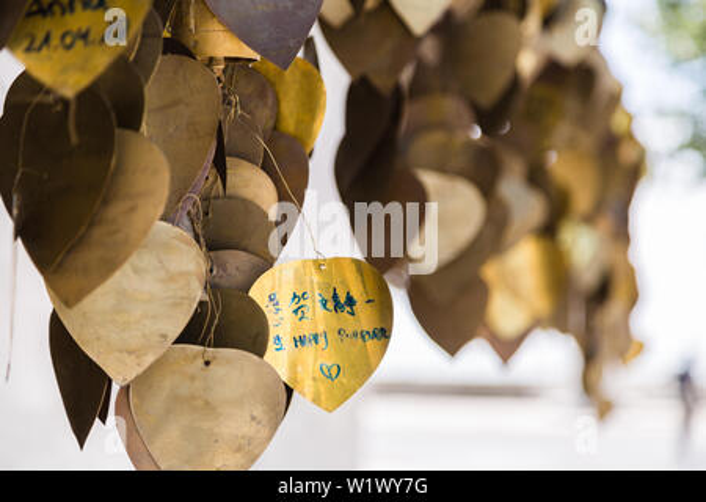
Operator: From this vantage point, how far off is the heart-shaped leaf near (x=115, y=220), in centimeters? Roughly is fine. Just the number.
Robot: 60
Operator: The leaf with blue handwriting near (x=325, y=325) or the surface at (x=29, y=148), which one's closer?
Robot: surface at (x=29, y=148)
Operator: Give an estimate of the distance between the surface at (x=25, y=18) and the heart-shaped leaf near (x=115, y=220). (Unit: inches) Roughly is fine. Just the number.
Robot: 4
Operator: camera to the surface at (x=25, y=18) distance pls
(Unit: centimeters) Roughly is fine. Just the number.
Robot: 61
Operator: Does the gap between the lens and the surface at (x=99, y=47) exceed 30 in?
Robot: No
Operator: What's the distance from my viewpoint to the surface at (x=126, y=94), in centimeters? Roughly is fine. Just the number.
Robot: 62
